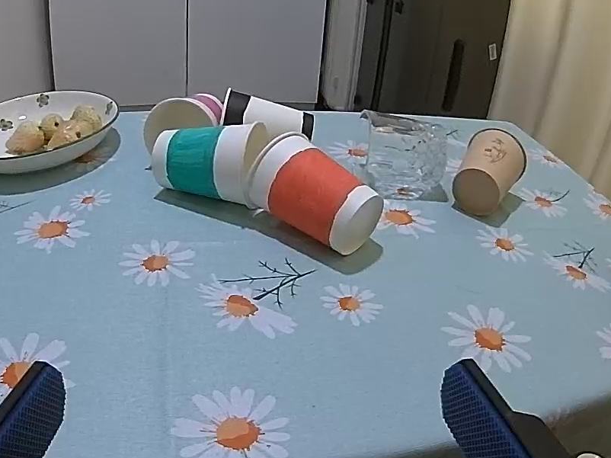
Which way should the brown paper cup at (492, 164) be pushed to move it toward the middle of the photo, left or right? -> left
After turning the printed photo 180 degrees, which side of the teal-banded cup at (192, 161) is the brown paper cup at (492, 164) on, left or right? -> left
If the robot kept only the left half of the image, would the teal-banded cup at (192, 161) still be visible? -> yes
